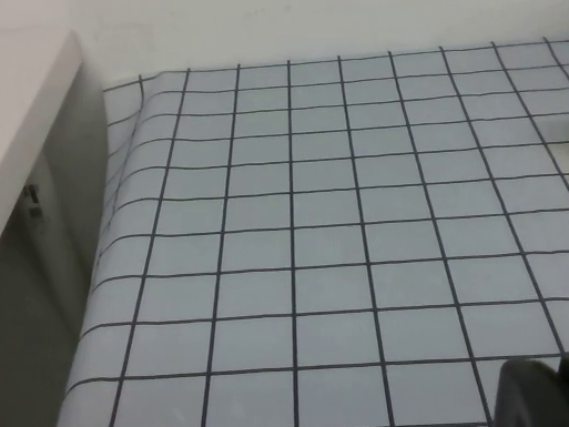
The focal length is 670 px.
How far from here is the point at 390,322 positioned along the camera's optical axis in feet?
1.387

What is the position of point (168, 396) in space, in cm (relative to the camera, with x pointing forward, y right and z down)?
(39.1, -6.8, 10.6)

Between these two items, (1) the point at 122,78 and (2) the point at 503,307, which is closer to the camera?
(2) the point at 503,307

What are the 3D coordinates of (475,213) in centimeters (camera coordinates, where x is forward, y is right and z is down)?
(50.2, 14.2, 0.0)

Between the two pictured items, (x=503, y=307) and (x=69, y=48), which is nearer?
(x=503, y=307)

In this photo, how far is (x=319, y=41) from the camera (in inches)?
28.25

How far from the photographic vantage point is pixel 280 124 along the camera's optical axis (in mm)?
626

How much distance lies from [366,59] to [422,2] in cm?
7.7

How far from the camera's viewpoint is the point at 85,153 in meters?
0.803

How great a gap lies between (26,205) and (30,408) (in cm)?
47.3

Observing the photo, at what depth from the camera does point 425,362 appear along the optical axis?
39.7 centimetres

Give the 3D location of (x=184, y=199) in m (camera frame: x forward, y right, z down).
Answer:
(0.544, -0.080, -0.012)

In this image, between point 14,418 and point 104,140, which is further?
point 14,418

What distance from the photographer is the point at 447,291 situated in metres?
0.441

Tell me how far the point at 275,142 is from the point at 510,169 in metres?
0.200

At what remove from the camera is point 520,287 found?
1.437 ft

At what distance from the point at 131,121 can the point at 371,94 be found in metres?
0.247

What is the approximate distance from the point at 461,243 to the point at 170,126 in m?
0.301

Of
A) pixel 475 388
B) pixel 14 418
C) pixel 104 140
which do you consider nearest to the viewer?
pixel 475 388

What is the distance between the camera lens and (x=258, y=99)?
0.667 metres

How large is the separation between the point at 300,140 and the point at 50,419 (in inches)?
29.86

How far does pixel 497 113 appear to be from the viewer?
0.610 m

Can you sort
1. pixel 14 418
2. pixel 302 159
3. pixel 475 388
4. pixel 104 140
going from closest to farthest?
pixel 475 388 < pixel 302 159 < pixel 104 140 < pixel 14 418
